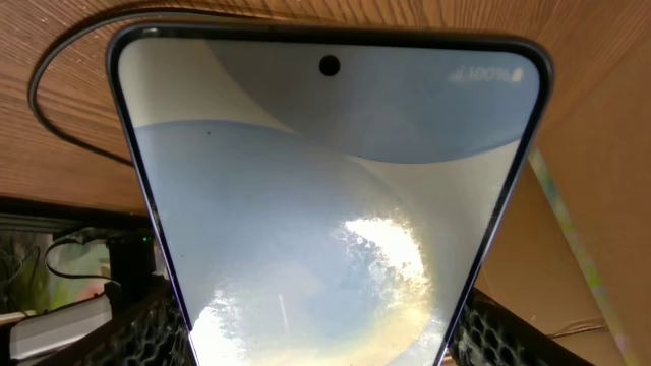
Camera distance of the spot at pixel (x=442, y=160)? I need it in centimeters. Maybe 6.5 centimeters.
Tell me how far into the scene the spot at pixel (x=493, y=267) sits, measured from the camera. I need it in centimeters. Depth: 86.9 centimeters.
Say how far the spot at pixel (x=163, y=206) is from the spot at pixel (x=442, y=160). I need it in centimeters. They're about 5.9 centimeters apart.
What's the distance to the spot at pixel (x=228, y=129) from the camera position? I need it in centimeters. I'd estimate 6.2 centimeters.
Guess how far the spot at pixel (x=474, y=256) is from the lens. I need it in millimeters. I'd estimate 77 millimeters.
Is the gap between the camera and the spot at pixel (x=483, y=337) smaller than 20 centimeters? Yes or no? yes
